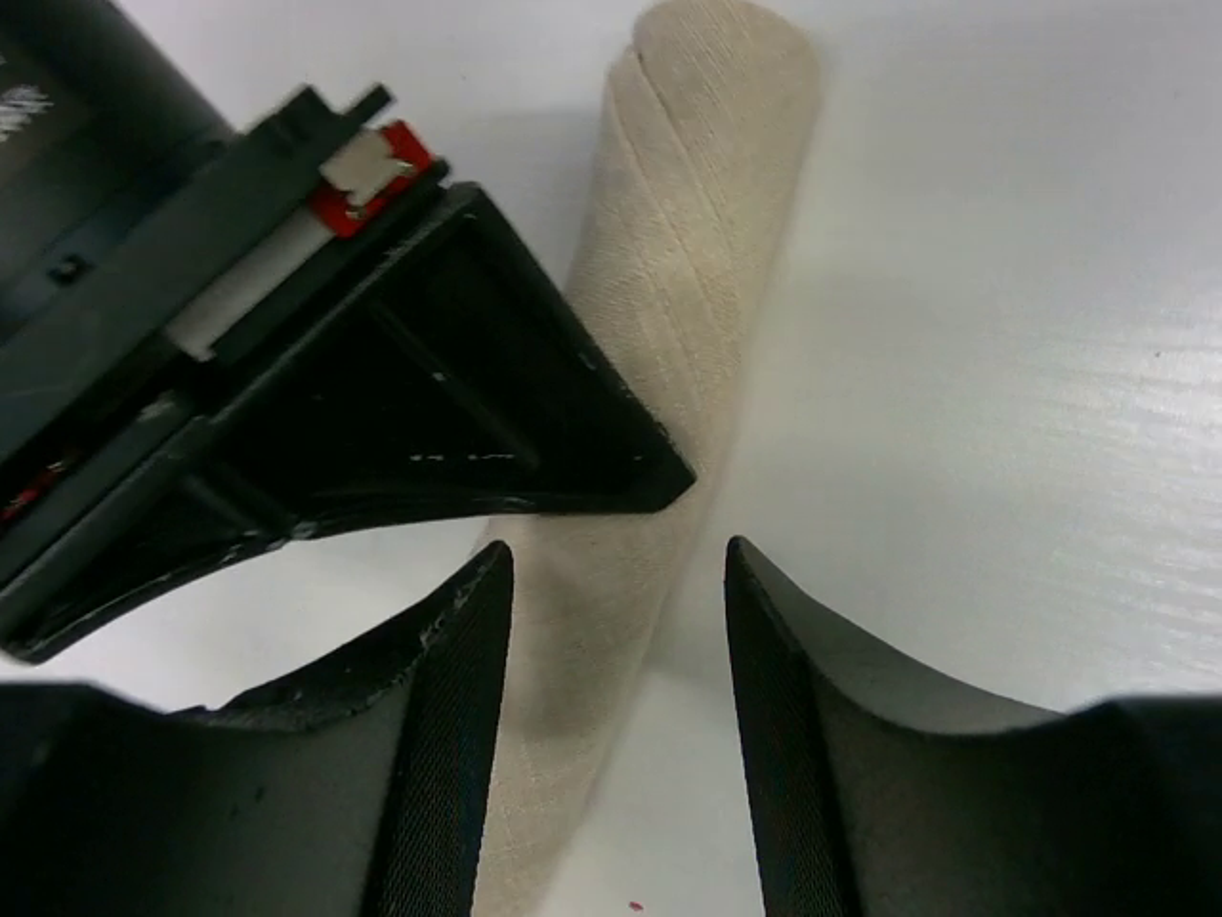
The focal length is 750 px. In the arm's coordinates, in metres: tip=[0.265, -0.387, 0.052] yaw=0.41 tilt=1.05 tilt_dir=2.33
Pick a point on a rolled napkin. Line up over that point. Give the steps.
Rolled napkin: at (697, 230)
Spot straight below the gripper: (679, 549)
Gap right in the picture ≈ 0.012 m
Gap up in the picture ≈ 0.070 m
Picture right, in the arm's axes = (cos(yaw), sin(yaw)) = (cos(0.41), sin(0.41)) = (0.917, 0.399)
Picture up, in the arm's axes = (-sin(yaw), cos(yaw)) = (-0.399, 0.917)
Move = gap right · picture right + gap up · picture up = 0.012 · (0.917, 0.399) + 0.070 · (-0.399, 0.917) = (-0.017, 0.069) m
Target = tip + move = (0.265, -0.387) + (-0.017, 0.069) = (0.248, -0.318) m
Distance to move = √((-0.017)² + 0.069²) = 0.071 m
Already lined up (within 0.02 m)? 0.071 ≥ 0.02, so no
